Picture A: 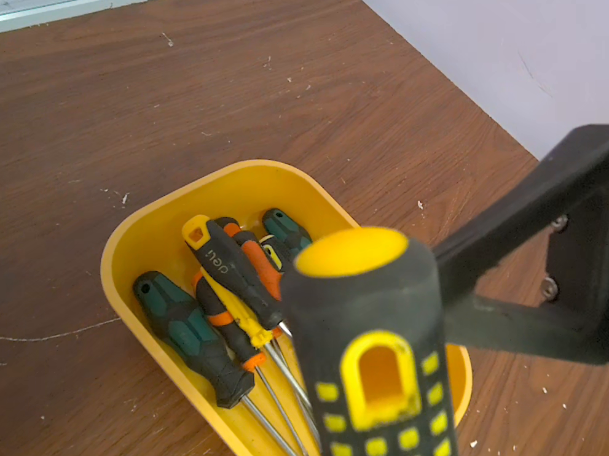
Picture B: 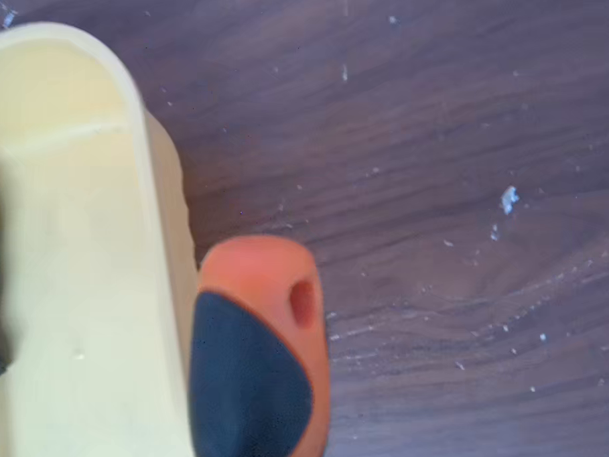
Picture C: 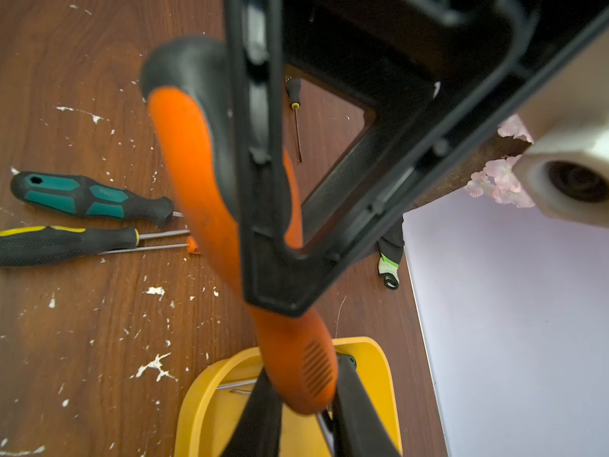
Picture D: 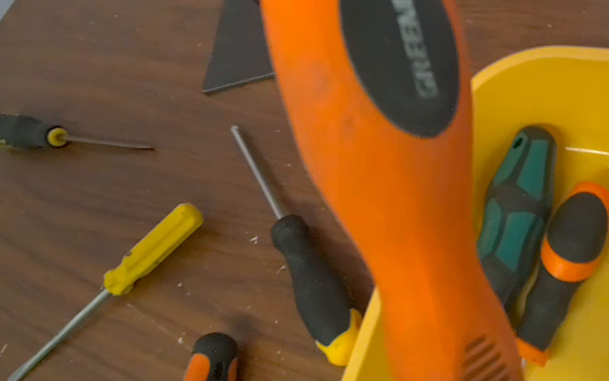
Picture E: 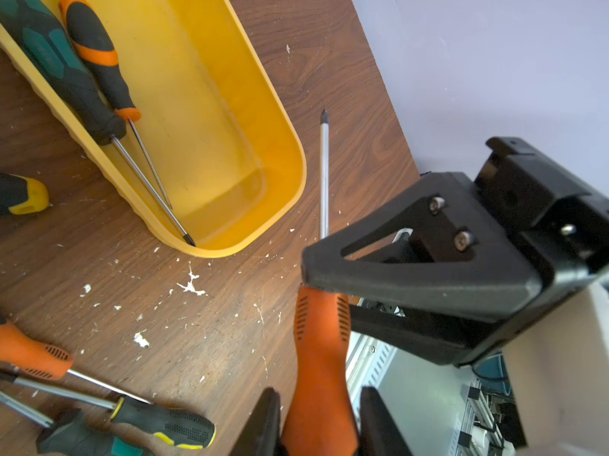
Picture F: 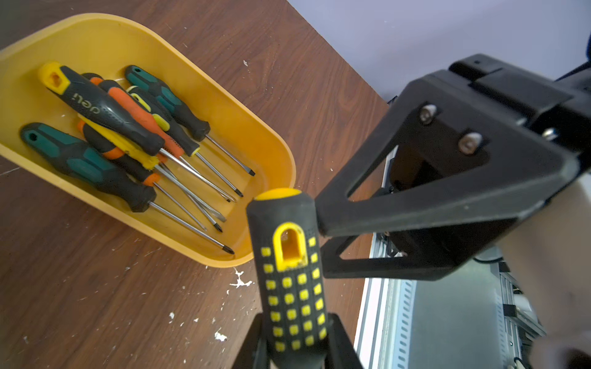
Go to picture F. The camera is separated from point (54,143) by 180mm.
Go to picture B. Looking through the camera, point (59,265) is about 224mm away.
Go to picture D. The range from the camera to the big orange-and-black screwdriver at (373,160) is 70mm.
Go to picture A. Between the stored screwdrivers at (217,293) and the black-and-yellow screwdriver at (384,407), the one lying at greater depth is the stored screwdrivers.
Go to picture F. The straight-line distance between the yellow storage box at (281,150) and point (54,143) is 212mm.
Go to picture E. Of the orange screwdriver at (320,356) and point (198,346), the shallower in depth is the orange screwdriver at (320,356).
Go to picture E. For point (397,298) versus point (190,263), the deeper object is point (190,263).
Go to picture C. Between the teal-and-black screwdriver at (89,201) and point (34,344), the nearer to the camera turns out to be point (34,344).
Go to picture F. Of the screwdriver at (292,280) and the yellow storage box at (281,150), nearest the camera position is the screwdriver.
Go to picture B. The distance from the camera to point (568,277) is 201mm.
